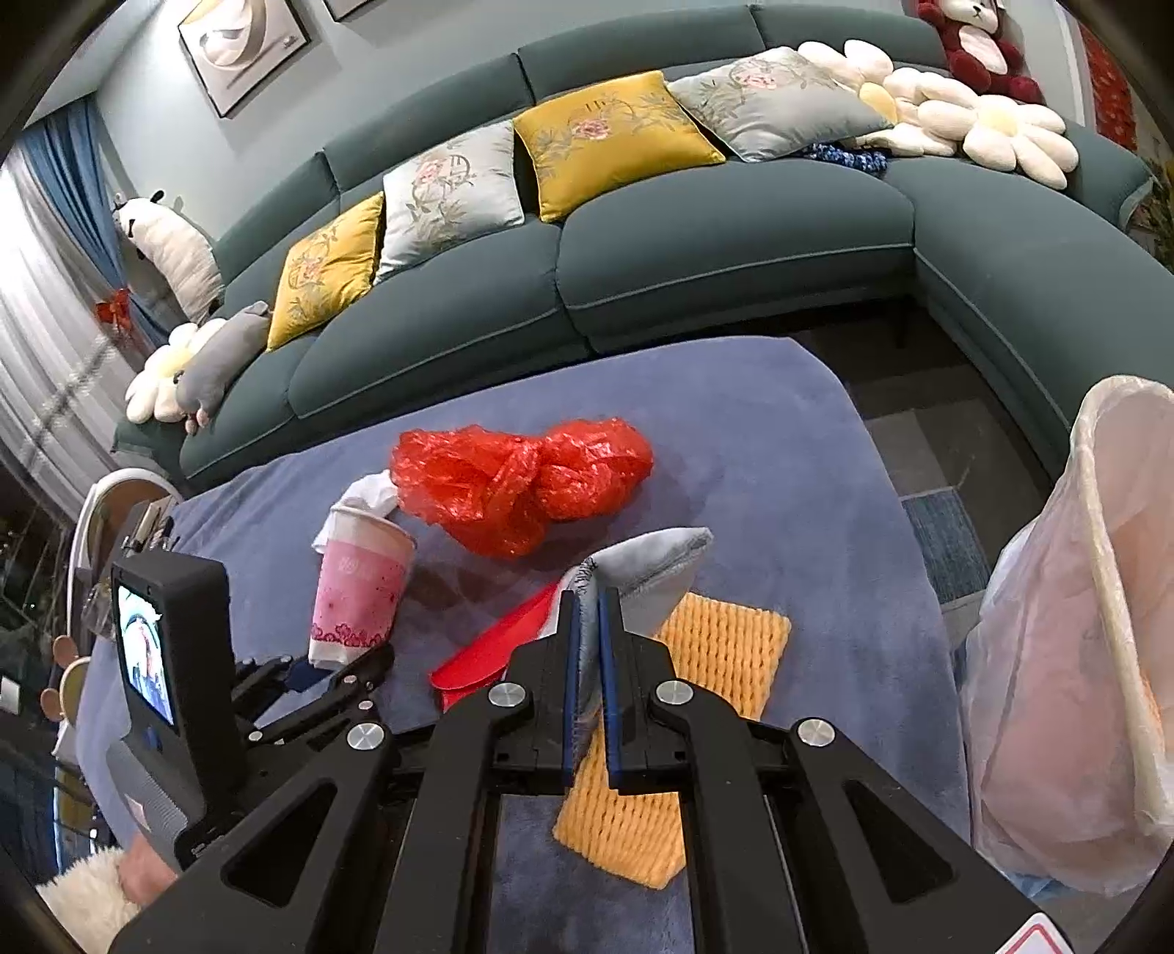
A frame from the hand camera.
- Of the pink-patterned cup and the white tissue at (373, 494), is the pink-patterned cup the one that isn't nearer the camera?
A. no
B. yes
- A
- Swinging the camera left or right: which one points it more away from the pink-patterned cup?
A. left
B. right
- B
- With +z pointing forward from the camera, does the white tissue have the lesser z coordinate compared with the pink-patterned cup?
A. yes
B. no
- B
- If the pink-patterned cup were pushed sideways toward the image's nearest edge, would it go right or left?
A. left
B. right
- A
